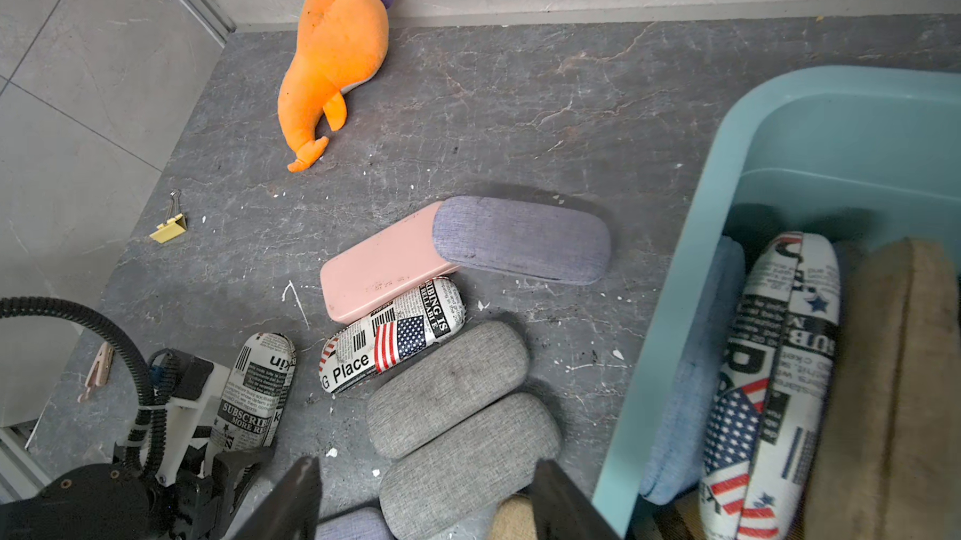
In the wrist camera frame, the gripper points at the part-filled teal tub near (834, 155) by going up.
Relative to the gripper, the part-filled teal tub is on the right.
